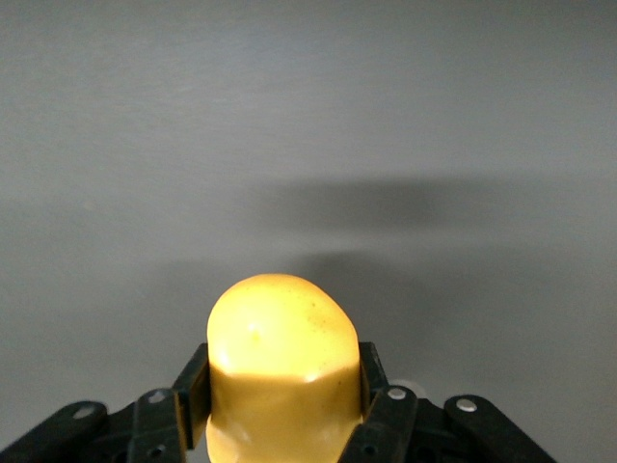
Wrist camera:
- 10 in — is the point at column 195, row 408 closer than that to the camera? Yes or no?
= yes
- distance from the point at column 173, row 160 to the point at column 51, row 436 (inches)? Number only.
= 6.0
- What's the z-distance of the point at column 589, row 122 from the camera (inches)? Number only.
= 8.1
